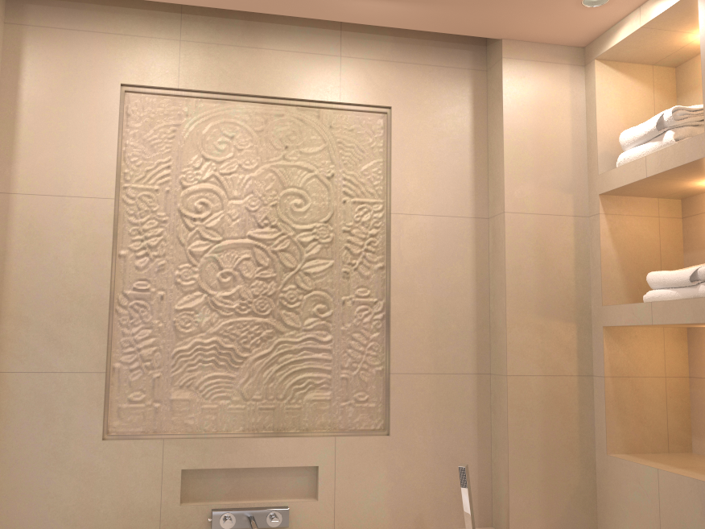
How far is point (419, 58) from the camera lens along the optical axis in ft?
9.80

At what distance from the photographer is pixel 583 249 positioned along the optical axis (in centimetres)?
290

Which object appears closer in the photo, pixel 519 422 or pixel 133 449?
pixel 133 449

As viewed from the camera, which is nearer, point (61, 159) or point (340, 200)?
point (61, 159)

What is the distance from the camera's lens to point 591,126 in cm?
292

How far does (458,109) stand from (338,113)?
1.68 feet

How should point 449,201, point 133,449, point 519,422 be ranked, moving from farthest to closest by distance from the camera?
point 449,201 > point 519,422 > point 133,449

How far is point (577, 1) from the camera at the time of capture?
102 inches

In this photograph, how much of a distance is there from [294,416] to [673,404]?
4.89 feet

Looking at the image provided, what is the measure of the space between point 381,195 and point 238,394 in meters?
0.97

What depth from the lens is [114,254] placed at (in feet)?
8.66

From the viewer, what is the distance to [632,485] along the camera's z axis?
2.58m

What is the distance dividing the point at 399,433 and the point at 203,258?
40.3 inches

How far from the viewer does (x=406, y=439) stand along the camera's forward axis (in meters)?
2.81

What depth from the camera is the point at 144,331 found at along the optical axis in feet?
8.69

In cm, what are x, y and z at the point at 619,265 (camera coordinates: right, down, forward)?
(106, 0, 284)

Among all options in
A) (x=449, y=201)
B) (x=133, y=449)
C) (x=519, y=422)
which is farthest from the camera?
(x=449, y=201)

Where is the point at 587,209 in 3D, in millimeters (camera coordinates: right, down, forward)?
(957, -223, 2921)

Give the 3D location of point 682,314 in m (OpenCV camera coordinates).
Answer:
(1.08, 0.16, 2.35)

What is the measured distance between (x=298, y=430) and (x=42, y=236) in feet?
3.91

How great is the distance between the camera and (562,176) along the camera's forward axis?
291 centimetres

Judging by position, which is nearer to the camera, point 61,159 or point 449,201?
point 61,159

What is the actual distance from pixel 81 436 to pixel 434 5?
2019mm
